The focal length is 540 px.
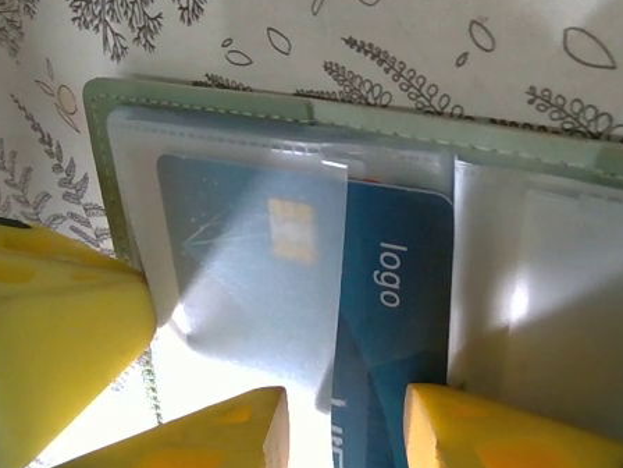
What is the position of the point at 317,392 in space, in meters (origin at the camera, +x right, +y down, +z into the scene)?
(0.001, 0.030, 0.107)

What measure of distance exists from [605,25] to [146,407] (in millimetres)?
156

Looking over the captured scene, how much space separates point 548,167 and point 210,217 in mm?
62

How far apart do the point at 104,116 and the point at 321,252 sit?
6.1cm

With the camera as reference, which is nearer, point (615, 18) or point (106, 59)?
point (615, 18)

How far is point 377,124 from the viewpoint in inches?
3.14

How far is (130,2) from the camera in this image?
0.351 ft

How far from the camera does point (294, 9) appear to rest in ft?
0.275

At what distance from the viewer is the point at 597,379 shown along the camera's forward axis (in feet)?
0.238

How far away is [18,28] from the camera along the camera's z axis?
0.447 feet

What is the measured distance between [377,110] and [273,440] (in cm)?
5.0

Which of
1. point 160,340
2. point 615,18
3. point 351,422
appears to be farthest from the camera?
point 160,340

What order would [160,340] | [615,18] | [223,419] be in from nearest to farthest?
[615,18]
[223,419]
[160,340]

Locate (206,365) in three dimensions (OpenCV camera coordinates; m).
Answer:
(-0.024, 0.030, 0.126)

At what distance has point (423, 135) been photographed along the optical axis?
0.246ft

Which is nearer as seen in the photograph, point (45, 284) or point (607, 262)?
point (607, 262)

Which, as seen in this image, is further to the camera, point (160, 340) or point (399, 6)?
point (160, 340)

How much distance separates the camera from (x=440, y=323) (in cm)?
8.3

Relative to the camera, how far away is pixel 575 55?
0.062m

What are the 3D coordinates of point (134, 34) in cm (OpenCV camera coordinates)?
(-3.6, -4.0, 11.0)

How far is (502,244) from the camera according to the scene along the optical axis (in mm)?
71

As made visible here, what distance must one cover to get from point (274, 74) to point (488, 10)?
0.126 ft
